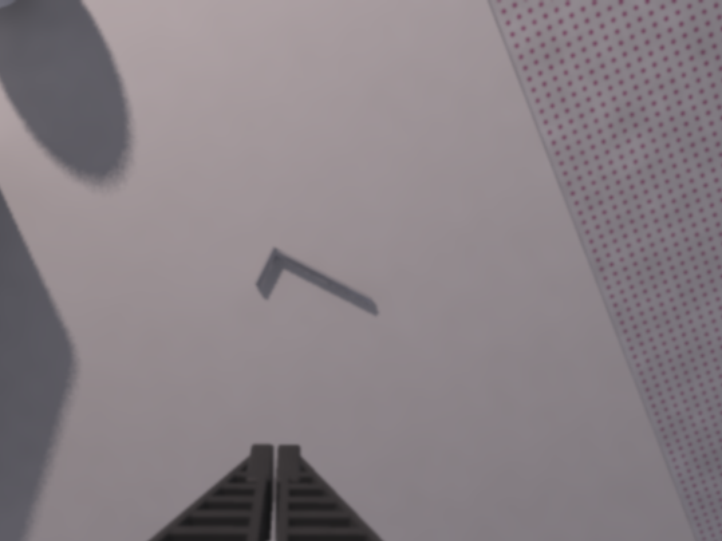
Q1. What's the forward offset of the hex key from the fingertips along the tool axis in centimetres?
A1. around 9.9 centimeters

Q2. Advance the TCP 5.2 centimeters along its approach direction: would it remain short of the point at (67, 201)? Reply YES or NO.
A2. YES

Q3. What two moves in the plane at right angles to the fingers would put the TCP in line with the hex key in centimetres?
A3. right: 1.1 centimeters / up: 3.4 centimeters

